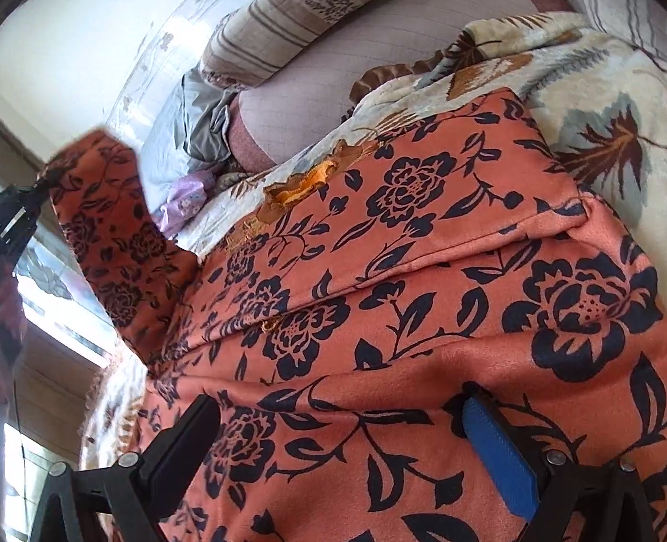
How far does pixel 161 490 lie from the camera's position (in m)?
0.05

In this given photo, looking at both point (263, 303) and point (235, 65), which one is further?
point (235, 65)

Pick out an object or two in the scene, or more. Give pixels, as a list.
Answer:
- garment (112,238)
- blanket (620,114)

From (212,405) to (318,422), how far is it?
5.9cm

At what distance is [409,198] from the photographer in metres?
0.20

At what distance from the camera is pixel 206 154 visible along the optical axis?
0.62 metres

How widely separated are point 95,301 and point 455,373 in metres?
1.34

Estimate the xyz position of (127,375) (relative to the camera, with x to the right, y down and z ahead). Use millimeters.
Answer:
(-397, 184, 434)

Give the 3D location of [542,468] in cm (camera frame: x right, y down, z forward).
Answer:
(5.6, 5.0, 4.9)

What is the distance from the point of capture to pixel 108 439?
329 mm

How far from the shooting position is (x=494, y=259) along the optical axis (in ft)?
0.43

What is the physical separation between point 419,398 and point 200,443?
84 millimetres

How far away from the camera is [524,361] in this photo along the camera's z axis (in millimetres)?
81

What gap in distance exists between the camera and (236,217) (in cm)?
50.2

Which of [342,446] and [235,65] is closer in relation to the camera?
[342,446]

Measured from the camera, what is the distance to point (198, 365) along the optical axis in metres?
0.26

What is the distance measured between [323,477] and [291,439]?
0.110 feet

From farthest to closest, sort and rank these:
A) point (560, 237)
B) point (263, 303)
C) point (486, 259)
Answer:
point (263, 303) → point (486, 259) → point (560, 237)
